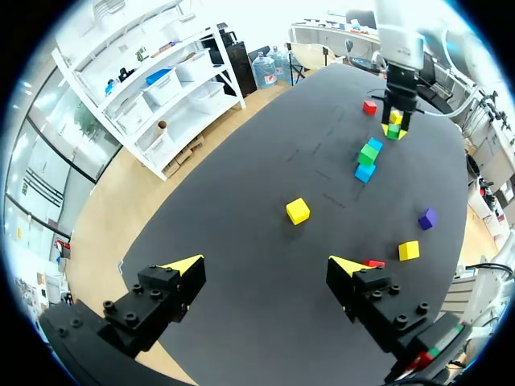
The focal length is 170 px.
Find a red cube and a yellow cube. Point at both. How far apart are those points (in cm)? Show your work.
Red cube: pixel (368, 106), depth ~ 36.1 cm
Yellow cube: pixel (298, 209), depth ~ 27.7 cm
Gap across the image ~ 36.3 cm
Depth gap = 36.1 - 27.7 = 8.4 cm
Distance = sqrt(gap across the image**2 + depth gap**2) = sqrt(36.3**2 + 8.4**2) = 37.3 cm
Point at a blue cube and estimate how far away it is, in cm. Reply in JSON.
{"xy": [364, 173], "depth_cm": 28.6}
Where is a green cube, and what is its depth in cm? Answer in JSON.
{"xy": [368, 153], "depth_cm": 26.4}
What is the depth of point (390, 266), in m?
0.224
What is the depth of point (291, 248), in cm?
28.0
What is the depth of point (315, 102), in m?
0.436
